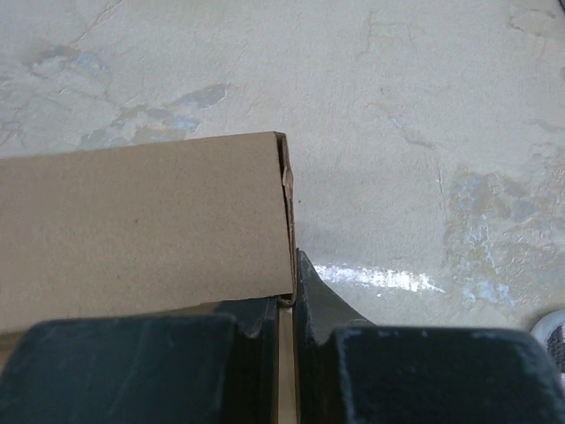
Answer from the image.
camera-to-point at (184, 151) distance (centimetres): 10
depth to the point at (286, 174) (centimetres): 10
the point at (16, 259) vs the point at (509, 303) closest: point at (16, 259)
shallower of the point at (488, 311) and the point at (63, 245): point at (63, 245)
